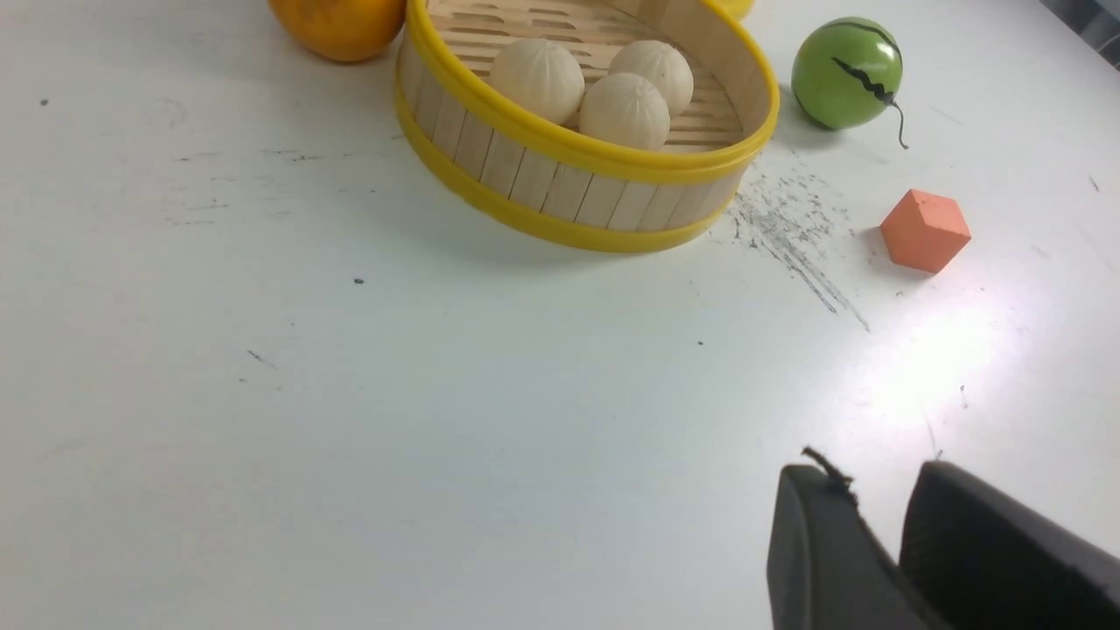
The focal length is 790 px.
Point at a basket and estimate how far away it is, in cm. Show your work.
Pixel: (597, 195)
Edge pixels: (402, 126), (774, 126)
Size in pixels = 774 - 402 = 372 px
Physical size ~ 21.3 cm
Distance = focal length * physical size / size in pixels = 790 * 21.3 / 372 = 45.2 cm
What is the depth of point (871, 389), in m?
0.441
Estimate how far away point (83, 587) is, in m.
0.268
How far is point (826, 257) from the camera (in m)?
0.503
